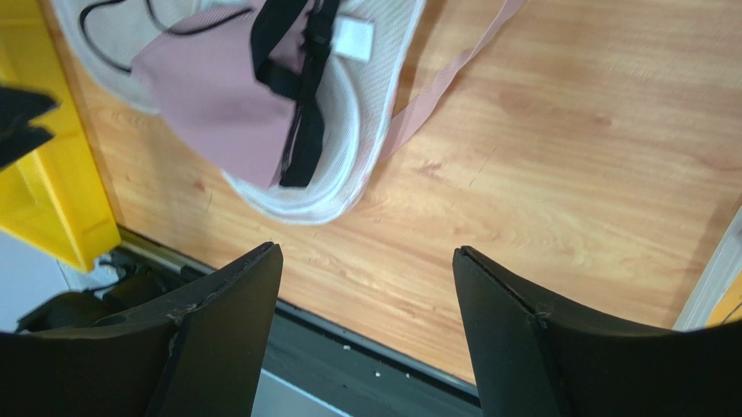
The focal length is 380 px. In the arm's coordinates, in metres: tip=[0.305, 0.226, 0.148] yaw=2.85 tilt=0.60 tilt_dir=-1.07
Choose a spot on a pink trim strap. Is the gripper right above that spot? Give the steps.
Pink trim strap: at (444, 83)
Spot straight below the gripper: (453, 149)
Offset right in the picture ~ -0.010 m
Offset up in the picture ~ 0.044 m
Picture right, in the arm's axes = (cos(yaw), sin(yaw)) = (cos(2.85), sin(2.85)) = (-0.958, 0.287)
Picture up, in the arm's axes = (-sin(yaw), cos(yaw)) = (-0.287, -0.958)
Move = offset right * picture right + offset up * picture up = -0.010 * (-0.958, 0.287) + 0.044 * (-0.287, -0.958) = (-0.003, -0.045) m
Goal = tip + move = (0.305, 0.226) + (-0.003, -0.045) = (0.302, 0.181) m
Length of the move = sqrt((-0.003)**2 + (-0.045)**2) = 0.045 m
Lined up (within 0.02 m)? 0.045 >= 0.02, so no
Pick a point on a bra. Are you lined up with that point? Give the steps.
Bra: at (217, 95)
Spot straight below the gripper: (453, 149)
Offset right in the picture ~ -0.170 m
Offset up in the picture ~ 0.032 m
Picture right, in the arm's axes = (cos(yaw), sin(yaw)) = (cos(2.85), sin(2.85)) = (-0.958, 0.287)
Picture up, in the arm's axes = (-sin(yaw), cos(yaw)) = (-0.287, -0.958)
Move = offset right * picture right + offset up * picture up = -0.170 * (-0.958, 0.287) + 0.032 * (-0.287, -0.958) = (0.154, -0.079) m
Goal = tip + move = (0.305, 0.226) + (0.154, -0.079) = (0.459, 0.147) m
Length of the move = sqrt(0.154**2 + (-0.079)**2) = 0.173 m
Lined up (within 0.02 m)? 0.173 >= 0.02, so no
